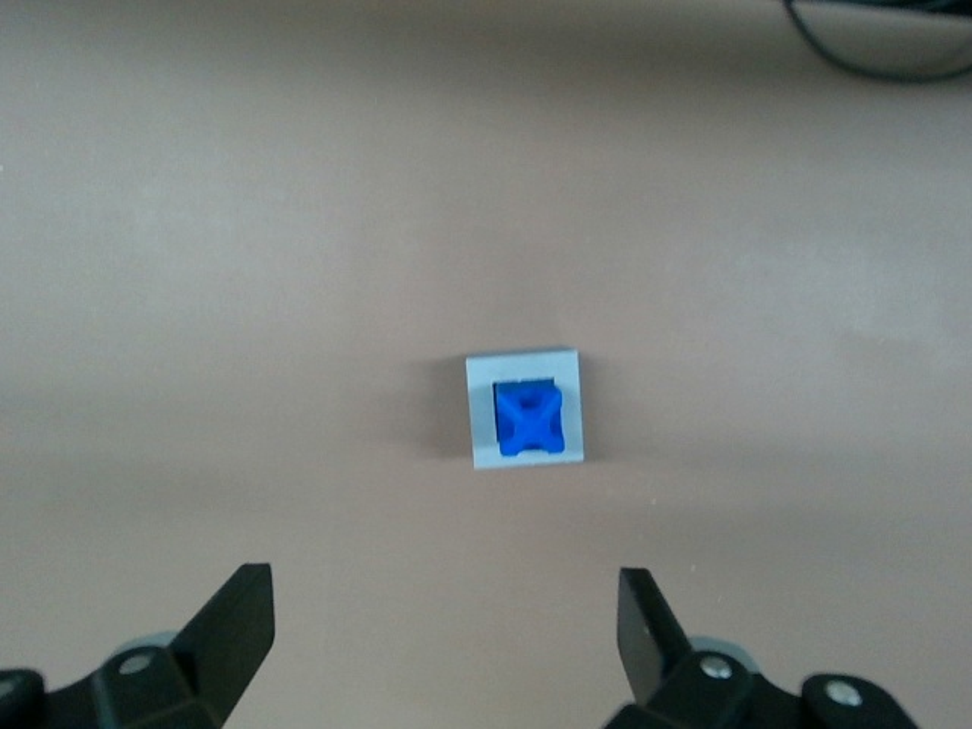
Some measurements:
the small bright-blue plastic block seen at column 527, row 406 camera depth:
407mm
the small bright-blue plastic block seen at column 527, row 406 width (real):
43mm
